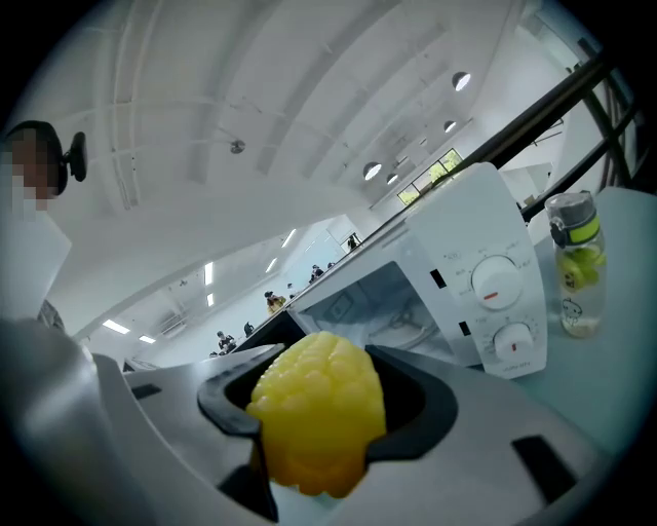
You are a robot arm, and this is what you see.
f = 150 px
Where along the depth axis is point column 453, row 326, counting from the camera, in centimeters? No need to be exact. Somewhere near 14 cm.
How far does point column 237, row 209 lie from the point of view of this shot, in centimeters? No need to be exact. Estimated at 223 cm.
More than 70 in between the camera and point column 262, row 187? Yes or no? Yes.
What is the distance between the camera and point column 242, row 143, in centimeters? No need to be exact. Approximately 144 cm.
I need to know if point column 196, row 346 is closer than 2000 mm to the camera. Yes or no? No.
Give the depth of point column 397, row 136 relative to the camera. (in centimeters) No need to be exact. Depth: 357 cm.
